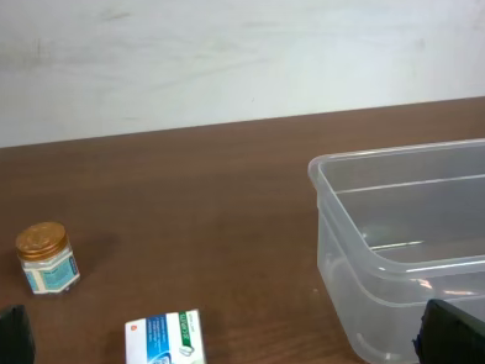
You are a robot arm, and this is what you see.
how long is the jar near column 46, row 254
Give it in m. 0.059
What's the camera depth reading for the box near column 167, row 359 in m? 0.249
